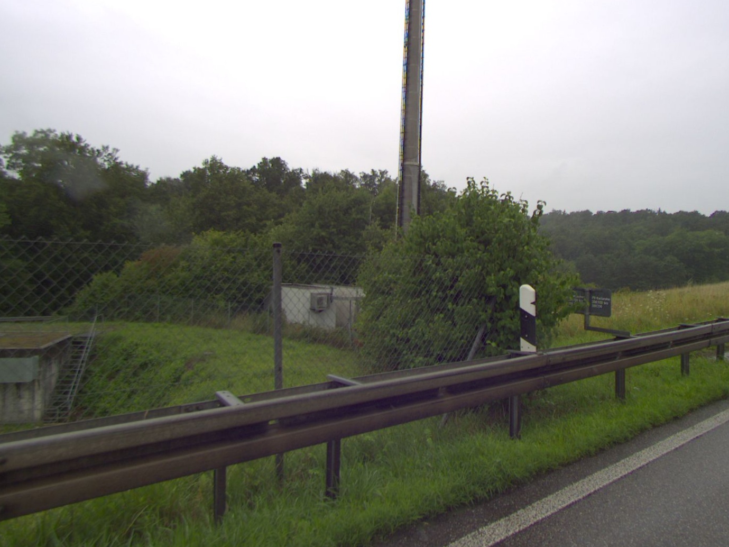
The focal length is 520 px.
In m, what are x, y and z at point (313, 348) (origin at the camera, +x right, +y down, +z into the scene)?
(-2.58, 3.74, 27.22)

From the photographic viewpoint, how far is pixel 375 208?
163 ft

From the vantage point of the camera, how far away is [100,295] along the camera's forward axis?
3656 centimetres

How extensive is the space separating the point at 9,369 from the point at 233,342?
948 centimetres

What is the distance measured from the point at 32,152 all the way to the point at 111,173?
7.97m

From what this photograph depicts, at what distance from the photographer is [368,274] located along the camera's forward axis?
399 inches

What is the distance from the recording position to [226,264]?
35.1m

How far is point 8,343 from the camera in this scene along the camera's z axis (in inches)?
948

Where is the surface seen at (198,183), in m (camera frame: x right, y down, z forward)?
(-21.73, -11.36, 69.75)

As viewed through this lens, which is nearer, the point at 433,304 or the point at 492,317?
the point at 492,317

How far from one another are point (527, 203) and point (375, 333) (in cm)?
306

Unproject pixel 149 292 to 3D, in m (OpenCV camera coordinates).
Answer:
(-13.81, 1.19, 34.36)

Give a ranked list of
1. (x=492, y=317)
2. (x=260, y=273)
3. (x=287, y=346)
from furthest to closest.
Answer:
(x=260, y=273), (x=287, y=346), (x=492, y=317)

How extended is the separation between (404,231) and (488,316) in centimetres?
155

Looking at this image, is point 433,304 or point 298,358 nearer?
point 433,304

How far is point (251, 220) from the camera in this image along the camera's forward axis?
68799 mm

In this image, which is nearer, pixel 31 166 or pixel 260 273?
pixel 260 273

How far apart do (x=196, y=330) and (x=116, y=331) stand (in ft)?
13.2

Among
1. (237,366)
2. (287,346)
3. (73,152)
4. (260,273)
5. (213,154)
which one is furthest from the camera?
(213,154)

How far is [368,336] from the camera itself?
26.2 feet

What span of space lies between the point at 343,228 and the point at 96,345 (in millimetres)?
21128

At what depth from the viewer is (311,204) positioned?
44.3 meters

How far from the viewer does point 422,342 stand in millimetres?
6624
